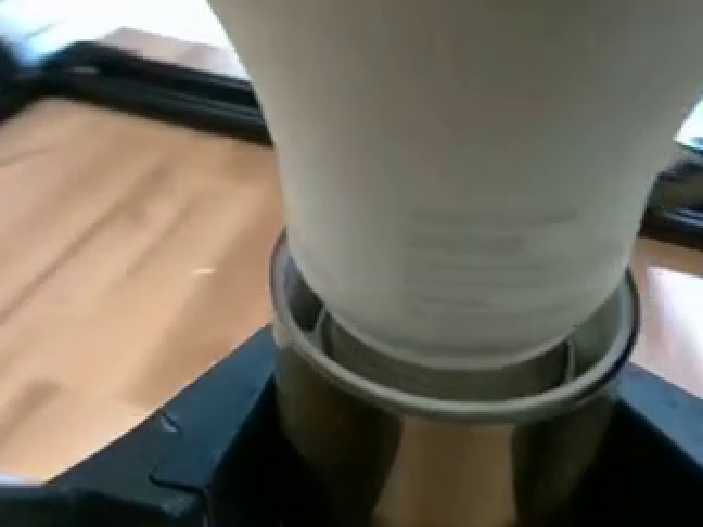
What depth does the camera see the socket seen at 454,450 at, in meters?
0.071 meters.
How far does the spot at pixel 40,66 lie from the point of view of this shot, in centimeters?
Roughly 65.9 centimeters from the viewpoint.
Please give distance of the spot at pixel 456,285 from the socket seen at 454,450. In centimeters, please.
Looks like 1.7 centimeters.
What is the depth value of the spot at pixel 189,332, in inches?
Its depth is about 17.0 inches.
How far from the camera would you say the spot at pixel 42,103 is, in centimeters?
I'd estimate 67.5 centimeters.
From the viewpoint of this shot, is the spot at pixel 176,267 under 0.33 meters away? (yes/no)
No.
